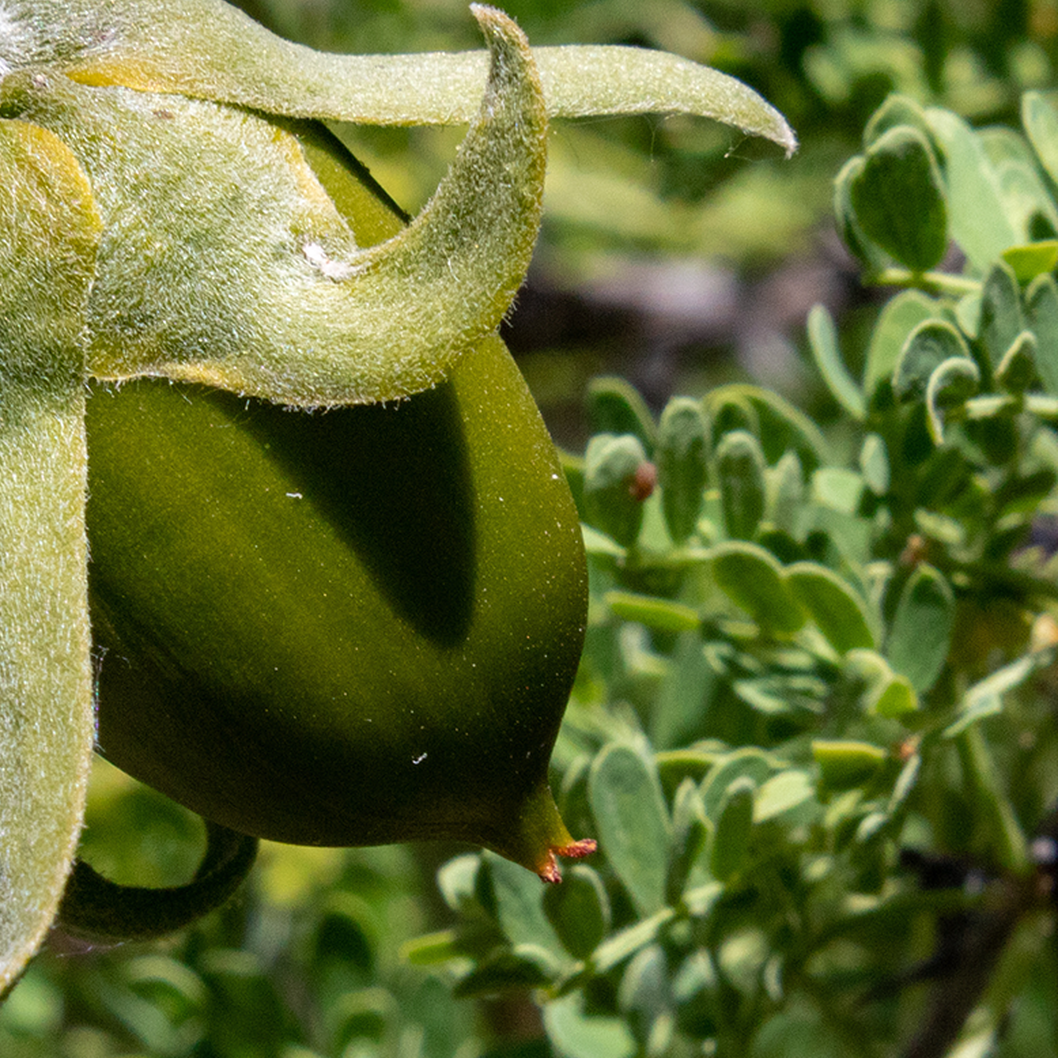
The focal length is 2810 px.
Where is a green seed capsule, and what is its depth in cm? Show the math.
Location: (337, 597)
Endpoints: (200, 389), (526, 865)
Size in the image = sqrt((526 - 200)^2 + (865 - 389)^2) = 577 px
True size: about 1.3 cm
Depth = focal length * true size / size in the image = 2810 * 1.3 / 577 = 6.3 cm
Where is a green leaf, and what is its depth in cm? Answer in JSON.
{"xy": [631, 823], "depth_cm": 7.5}
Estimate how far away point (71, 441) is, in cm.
6.4
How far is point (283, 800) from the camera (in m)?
0.064
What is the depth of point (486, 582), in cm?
6.4
